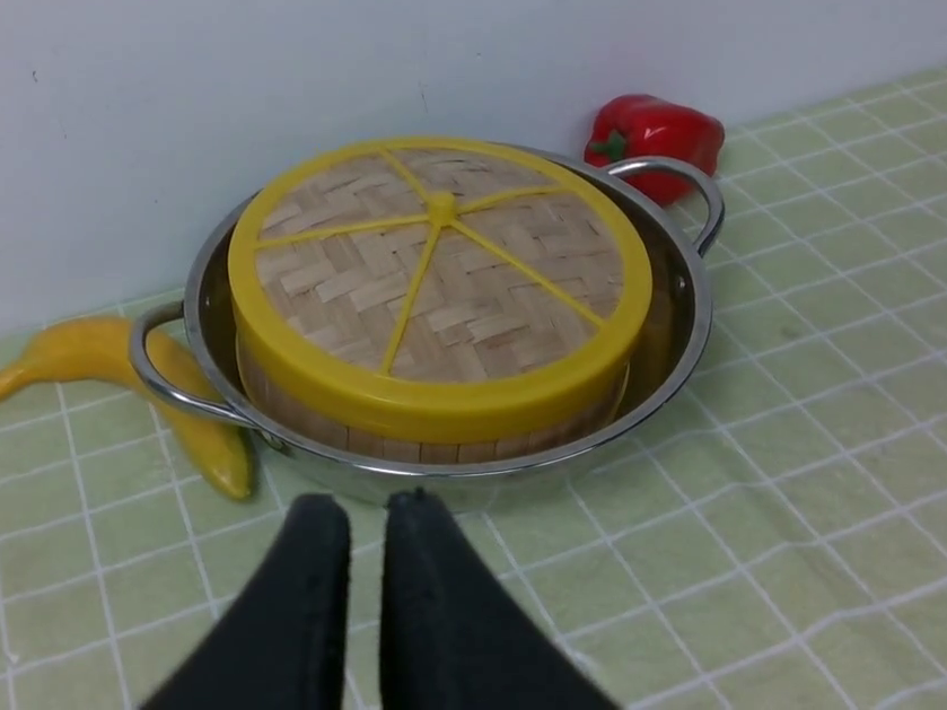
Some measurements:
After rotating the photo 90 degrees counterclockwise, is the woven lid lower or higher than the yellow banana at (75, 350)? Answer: higher
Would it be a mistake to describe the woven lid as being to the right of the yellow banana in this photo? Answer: no
